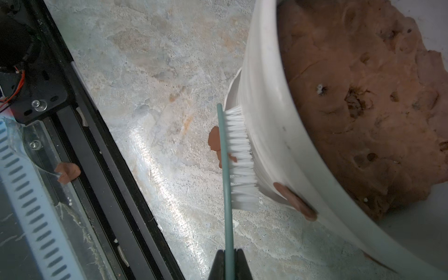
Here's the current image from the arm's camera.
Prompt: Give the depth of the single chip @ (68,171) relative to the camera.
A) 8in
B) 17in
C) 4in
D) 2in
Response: A) 8in

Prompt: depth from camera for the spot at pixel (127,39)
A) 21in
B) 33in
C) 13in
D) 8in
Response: D) 8in

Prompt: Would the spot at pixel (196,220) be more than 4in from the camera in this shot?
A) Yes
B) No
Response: A) Yes

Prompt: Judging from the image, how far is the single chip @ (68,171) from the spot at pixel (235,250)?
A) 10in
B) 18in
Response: A) 10in

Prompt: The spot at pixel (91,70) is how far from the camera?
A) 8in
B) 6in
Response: A) 8in

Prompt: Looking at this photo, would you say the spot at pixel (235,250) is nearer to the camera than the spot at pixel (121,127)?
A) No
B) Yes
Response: B) Yes

